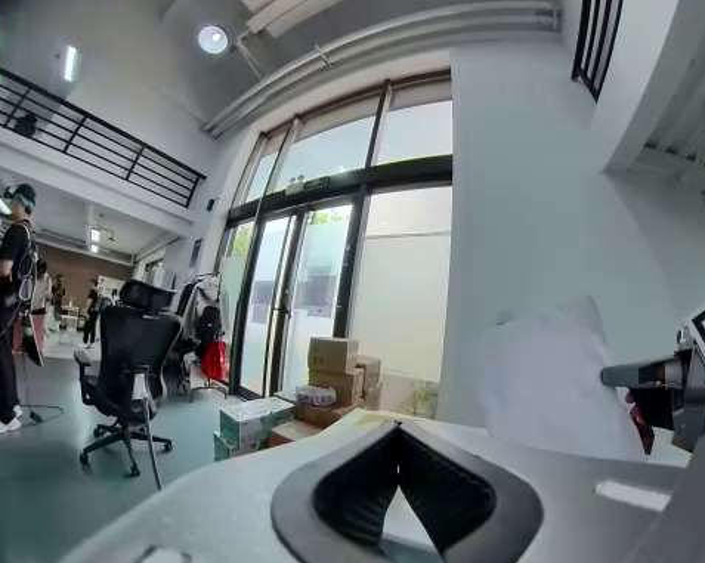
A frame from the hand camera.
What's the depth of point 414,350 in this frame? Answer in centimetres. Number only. 165.3
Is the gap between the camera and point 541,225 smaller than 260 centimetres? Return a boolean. True
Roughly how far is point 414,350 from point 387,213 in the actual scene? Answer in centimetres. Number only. 131.8
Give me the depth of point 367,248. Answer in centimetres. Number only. 214.5
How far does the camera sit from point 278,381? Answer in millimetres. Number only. 2231
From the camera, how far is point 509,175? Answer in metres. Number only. 1.341
